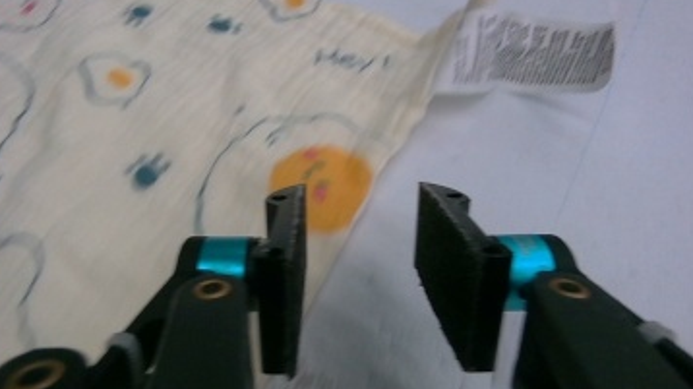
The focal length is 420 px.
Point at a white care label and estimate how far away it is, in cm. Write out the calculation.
Position in the image: (517, 53)
Edge pixels: (449, 52), (611, 49)
Size in pixels = sqrt((611 - 449)^2 + (52 - 49)^2) = 162 px
Real size: about 6.4 cm
Depth = focal length * real size / size in pixels = 420 * 6.4 / 162 = 16.6 cm
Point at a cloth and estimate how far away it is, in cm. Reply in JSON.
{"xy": [132, 97], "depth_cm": 17.5}
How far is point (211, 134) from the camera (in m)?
0.162
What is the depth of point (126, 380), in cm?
6.1
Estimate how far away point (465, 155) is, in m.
0.152
